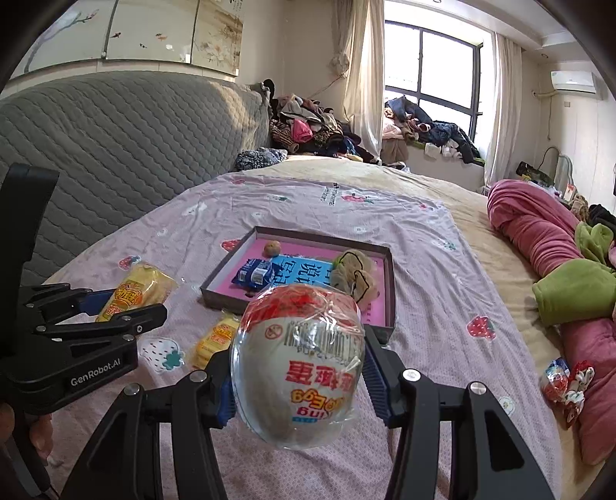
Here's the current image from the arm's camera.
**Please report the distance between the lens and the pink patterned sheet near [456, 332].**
32.1 cm

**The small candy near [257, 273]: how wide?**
6.1 cm

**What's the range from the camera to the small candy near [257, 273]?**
39.6 cm

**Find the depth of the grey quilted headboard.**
55.1 cm

